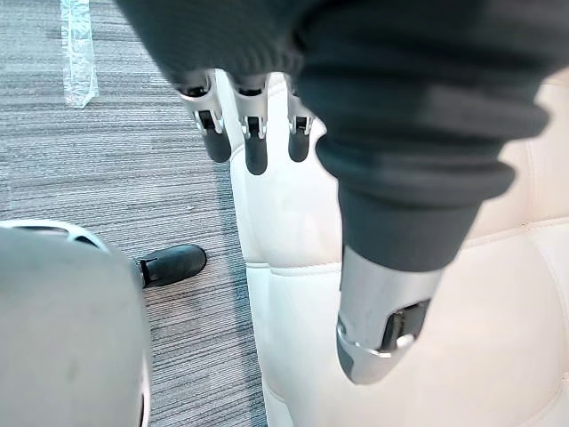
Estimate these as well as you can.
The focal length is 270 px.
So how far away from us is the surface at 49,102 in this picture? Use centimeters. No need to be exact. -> 53 centimeters.
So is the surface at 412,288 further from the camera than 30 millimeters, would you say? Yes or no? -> Yes.
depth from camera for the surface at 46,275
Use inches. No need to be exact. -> 6 inches.
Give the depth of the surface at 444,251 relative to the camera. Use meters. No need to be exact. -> 0.06 meters.
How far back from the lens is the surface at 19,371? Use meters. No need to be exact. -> 0.12 meters.
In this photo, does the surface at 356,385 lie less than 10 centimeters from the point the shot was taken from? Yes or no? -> No.
